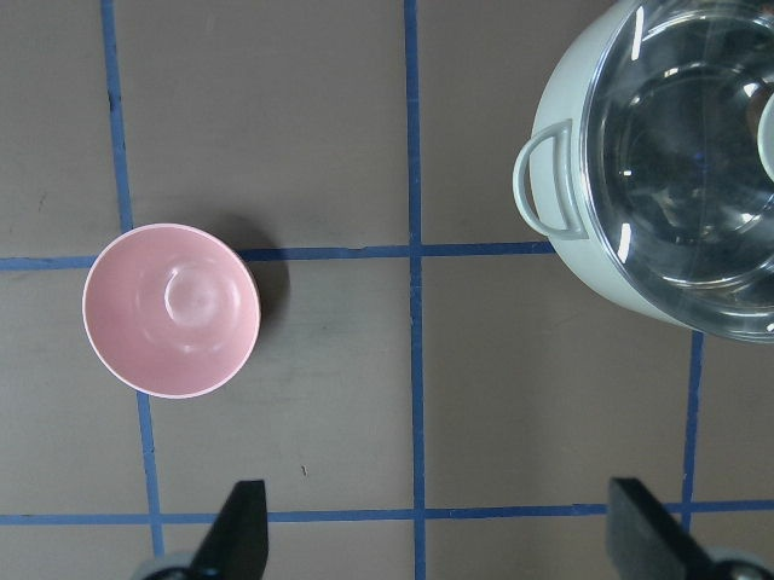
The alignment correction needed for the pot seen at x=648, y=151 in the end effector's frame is 177 mm to the right and 133 mm up.
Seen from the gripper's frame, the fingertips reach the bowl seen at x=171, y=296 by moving 196 mm to the left, 21 mm up and 313 mm forward.
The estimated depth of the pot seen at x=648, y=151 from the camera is 409 mm.
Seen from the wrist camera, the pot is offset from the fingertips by 177 mm to the right.
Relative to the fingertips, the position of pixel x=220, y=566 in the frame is lower.
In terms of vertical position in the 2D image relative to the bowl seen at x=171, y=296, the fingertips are further down.
